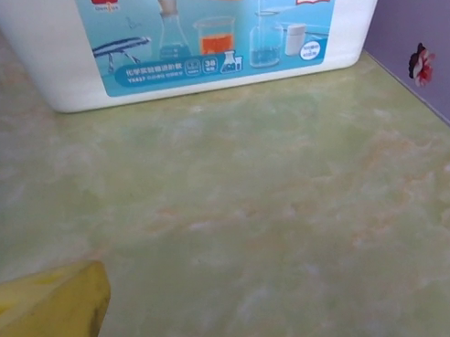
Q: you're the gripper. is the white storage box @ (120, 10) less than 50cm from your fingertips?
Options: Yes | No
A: Yes
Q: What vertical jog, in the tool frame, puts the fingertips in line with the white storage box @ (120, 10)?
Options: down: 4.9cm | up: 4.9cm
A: up: 4.9cm
